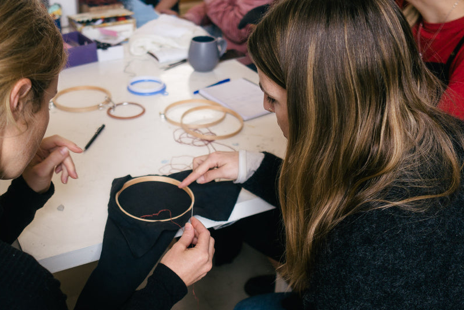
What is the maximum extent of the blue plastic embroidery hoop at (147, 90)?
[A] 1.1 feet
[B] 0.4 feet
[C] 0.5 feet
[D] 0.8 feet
B
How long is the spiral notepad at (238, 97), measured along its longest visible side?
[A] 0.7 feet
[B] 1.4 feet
A
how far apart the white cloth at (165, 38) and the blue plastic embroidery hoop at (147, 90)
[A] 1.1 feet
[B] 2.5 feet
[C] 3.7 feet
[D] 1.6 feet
A
